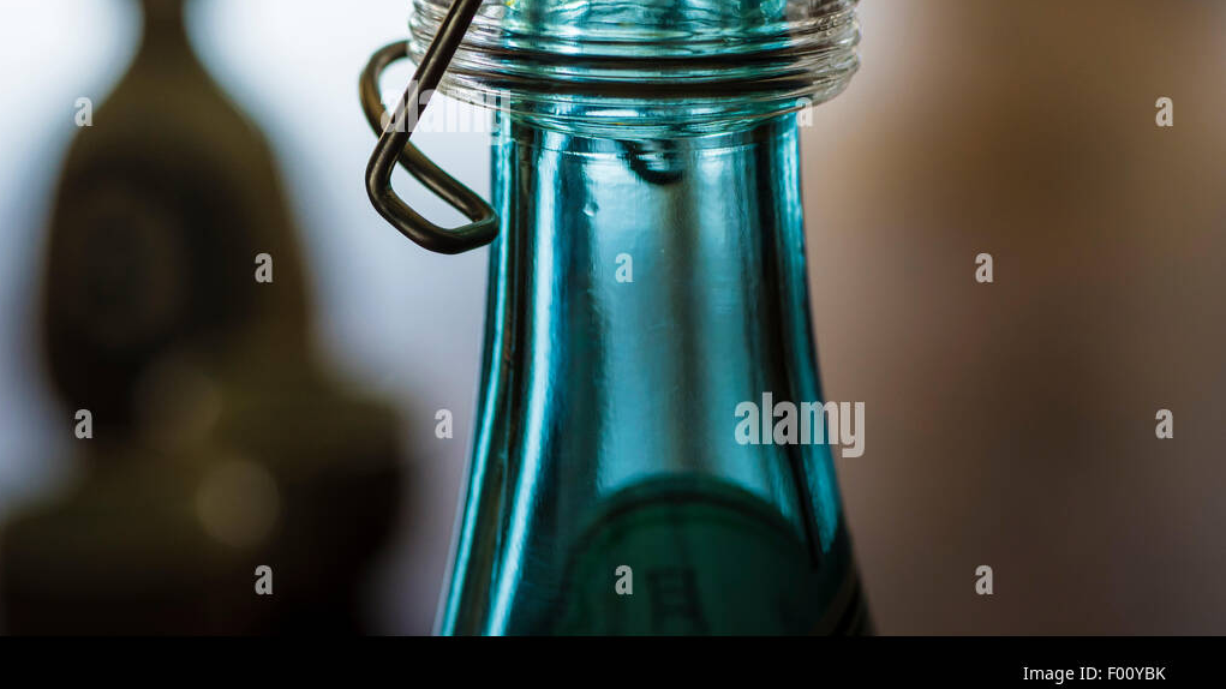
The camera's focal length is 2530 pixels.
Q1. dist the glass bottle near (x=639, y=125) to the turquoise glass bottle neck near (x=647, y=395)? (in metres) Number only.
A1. 0.031

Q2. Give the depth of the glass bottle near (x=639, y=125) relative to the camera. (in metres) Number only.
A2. 0.266

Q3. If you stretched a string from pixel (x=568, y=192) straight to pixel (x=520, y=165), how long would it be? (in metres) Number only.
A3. 0.007

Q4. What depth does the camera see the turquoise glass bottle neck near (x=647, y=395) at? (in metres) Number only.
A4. 0.275

